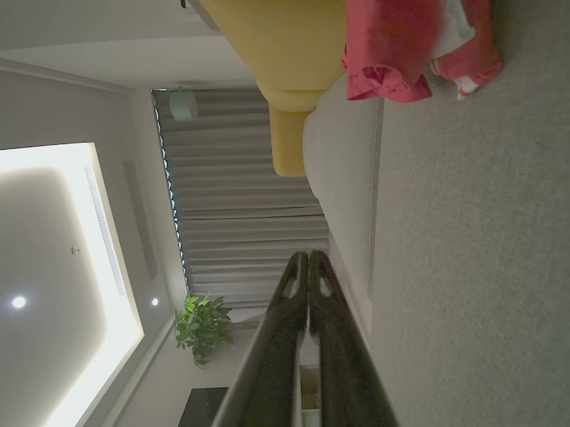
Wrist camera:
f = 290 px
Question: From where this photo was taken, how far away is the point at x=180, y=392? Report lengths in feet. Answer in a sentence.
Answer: Looking through the camera, the point at x=180, y=392 is about 9.4 feet away.

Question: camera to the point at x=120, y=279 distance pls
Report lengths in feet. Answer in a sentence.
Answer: From the viewpoint of this photo, the point at x=120, y=279 is 10.3 feet away.

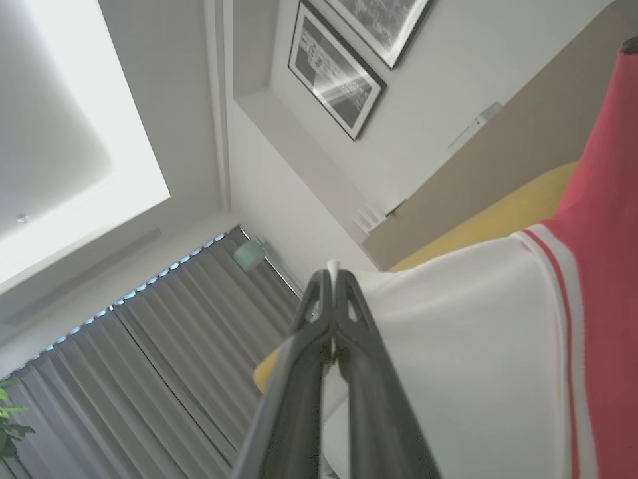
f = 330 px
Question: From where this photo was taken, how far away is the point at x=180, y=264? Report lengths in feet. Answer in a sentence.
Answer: Looking through the camera, the point at x=180, y=264 is about 11.6 feet away.

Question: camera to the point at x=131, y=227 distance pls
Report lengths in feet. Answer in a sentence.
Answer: From the viewpoint of this photo, the point at x=131, y=227 is 9.7 feet away.

